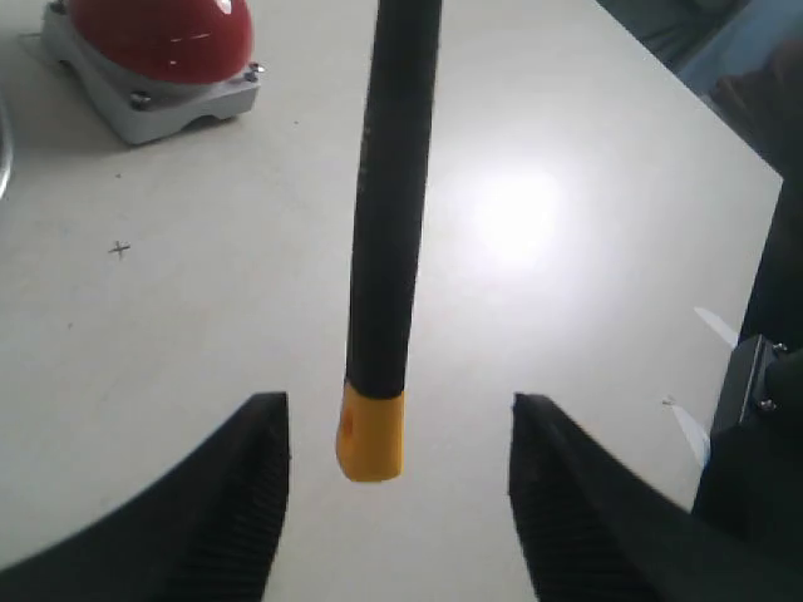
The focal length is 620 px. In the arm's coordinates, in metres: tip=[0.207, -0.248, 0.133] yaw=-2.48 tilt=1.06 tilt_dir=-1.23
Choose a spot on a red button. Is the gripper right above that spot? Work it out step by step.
Red button: at (166, 40)
Going straight down, the gripper lands at: (198, 572)
Error right in the picture ≈ -0.068 m
Error up in the picture ≈ 0.218 m
Picture right, in the arm's axes = (cos(yaw), sin(yaw)) = (cos(-2.48), sin(-2.48)) = (-0.789, -0.614)
Picture up, in the arm's axes = (-sin(yaw), cos(yaw)) = (0.614, -0.789)
Move = error right · picture right + error up · picture up = -0.068 · (-0.789, -0.614) + 0.218 · (0.614, -0.789) = (0.188, -0.130) m
Goal = tip + move = (0.207, -0.248) + (0.188, -0.130) = (0.395, -0.378) m
Distance to move = √(0.188² + (-0.130)²) = 0.229 m
Lined up (within 0.02 m)? 0.229 ≥ 0.02, so no
